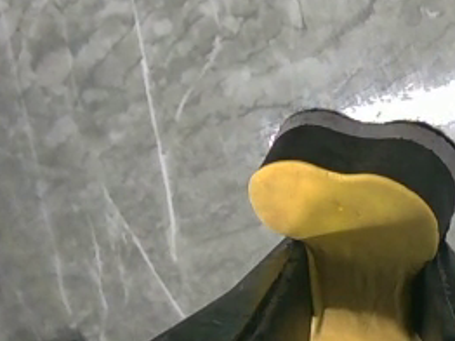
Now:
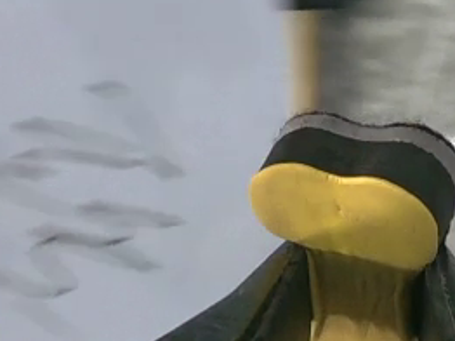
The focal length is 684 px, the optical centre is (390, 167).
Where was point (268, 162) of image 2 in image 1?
moved
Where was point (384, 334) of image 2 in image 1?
moved
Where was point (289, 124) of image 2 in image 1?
moved
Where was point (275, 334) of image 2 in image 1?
on the gripper
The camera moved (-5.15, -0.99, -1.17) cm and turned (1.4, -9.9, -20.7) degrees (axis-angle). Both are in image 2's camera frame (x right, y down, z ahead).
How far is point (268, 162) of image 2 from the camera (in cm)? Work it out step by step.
Match in image 1: it moved, so can't triangulate
Estimated depth ≈ 12.4 cm
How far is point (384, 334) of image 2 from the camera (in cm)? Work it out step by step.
Match in image 1: it moved, so can't triangulate
Estimated depth ≈ 14.1 cm
